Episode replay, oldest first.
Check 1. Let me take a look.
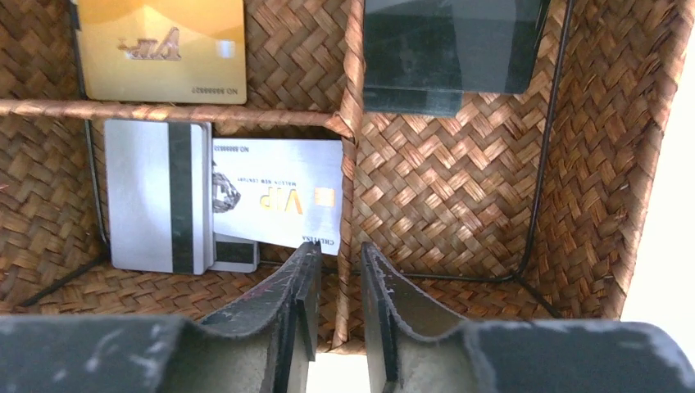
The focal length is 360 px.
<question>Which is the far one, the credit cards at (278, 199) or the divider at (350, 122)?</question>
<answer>The farther one is the credit cards.</answer>
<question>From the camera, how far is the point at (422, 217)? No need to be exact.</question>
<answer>The point at (422, 217) sits about 8 in away.</answer>
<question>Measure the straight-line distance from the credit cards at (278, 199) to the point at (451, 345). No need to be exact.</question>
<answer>Somewhere around 6 in.</answer>
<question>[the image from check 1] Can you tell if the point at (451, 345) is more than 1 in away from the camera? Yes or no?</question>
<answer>yes</answer>
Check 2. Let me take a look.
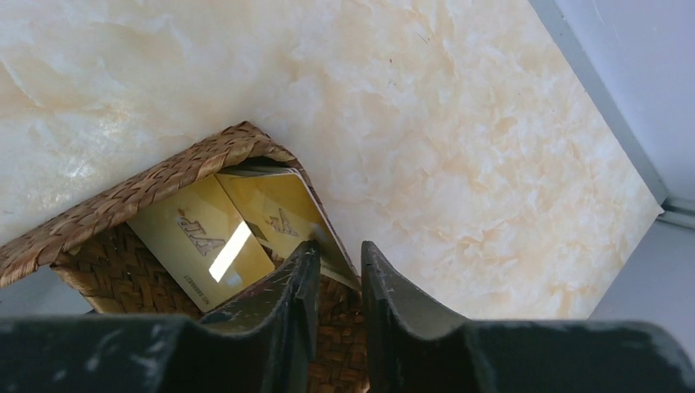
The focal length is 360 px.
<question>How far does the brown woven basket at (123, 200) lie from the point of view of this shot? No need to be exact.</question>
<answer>6 in, roughly.</answer>
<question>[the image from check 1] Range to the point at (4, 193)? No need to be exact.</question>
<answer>Approximately 6 in.</answer>
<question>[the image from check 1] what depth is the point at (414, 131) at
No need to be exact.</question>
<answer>The camera is 8 in from the point at (414, 131).</answer>
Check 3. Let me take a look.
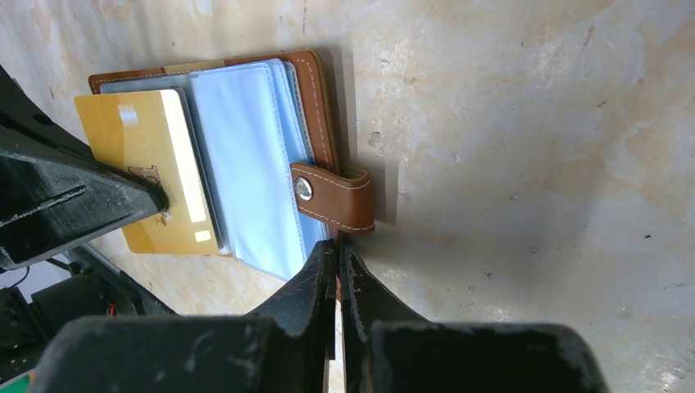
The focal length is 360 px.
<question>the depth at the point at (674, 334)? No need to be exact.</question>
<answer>It's about 4 in away.</answer>
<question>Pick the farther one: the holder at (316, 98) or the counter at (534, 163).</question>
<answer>The holder is deeper.</answer>
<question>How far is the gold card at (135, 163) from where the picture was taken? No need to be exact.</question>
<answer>The depth is 7 in.</answer>
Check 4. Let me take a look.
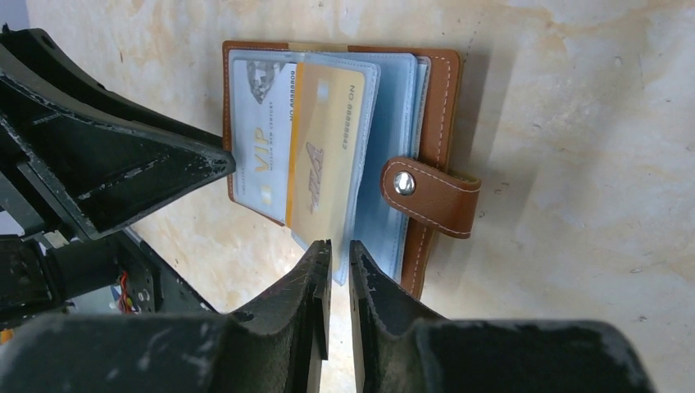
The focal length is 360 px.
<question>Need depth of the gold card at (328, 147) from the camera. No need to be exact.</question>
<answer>I'd say 6 in.</answer>
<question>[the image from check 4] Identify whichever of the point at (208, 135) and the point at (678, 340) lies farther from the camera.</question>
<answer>The point at (208, 135) is further.</answer>
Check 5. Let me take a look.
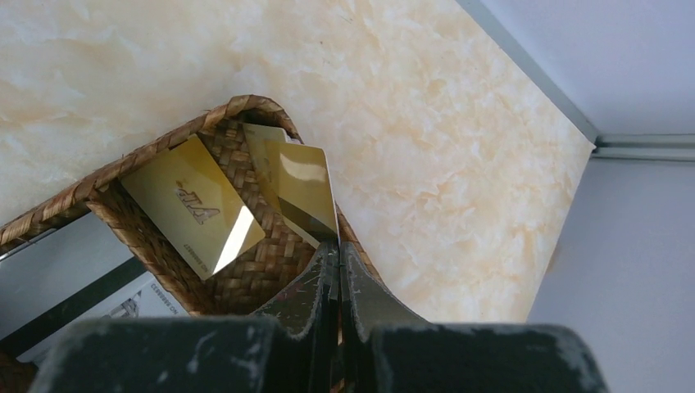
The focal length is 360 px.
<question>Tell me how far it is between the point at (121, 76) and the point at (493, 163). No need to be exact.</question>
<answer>Just about 13 in.</answer>
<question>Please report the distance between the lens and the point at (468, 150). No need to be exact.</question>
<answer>Close to 14 in.</answer>
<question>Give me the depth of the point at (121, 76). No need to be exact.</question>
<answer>Maybe 8 in.</answer>
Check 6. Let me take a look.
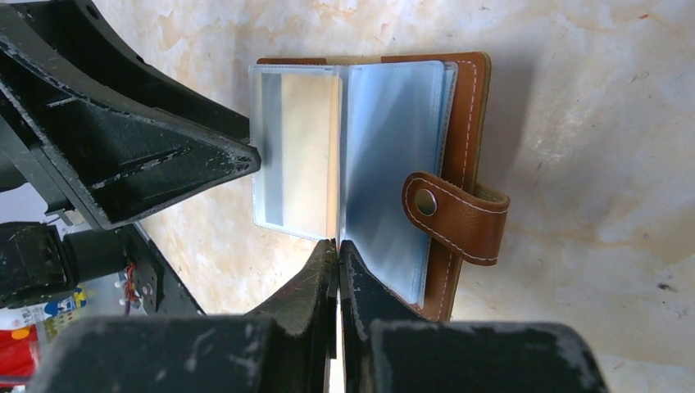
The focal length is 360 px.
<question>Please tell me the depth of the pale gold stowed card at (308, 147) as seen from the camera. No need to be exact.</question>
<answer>Estimated at 7 in.</answer>
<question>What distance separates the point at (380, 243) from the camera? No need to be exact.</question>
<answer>I'd say 6 in.</answer>
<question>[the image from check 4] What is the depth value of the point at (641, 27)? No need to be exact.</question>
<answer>I'd estimate 4 in.</answer>
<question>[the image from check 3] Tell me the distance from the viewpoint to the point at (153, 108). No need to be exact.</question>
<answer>6 in, roughly.</answer>
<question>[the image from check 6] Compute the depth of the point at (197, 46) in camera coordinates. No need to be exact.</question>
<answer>That's 11 in.</answer>
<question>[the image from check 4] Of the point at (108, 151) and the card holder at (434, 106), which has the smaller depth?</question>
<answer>I'd say the card holder at (434, 106).</answer>
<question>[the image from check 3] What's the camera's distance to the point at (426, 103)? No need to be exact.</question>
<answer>Around 4 in.</answer>
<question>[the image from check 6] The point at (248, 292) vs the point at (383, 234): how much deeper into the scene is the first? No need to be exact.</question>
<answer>Estimated 5 in.</answer>
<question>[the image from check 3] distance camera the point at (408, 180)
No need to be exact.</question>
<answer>Approximately 5 in.</answer>
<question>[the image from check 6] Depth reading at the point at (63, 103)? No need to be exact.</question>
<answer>That's 6 in.</answer>
